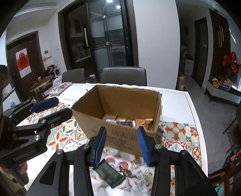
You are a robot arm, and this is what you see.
Relative to the camera, is the green packet at pixel x=109, y=173 nearer than the box at pixel x=120, y=105? Answer yes or no. -> yes
Relative to the camera, is pixel x=63, y=97 nearer than pixel x=128, y=89? Answer yes or no. -> no
Relative to the camera, is pixel x=122, y=83 nearer than pixel x=81, y=108? Answer yes or no. -> no
Relative to the camera, is pixel x=121, y=79 nearer than pixel x=134, y=138? Answer yes or no. -> no
Distance of pixel x=50, y=53 from the lens, in centimetres? -> approx. 154 cm
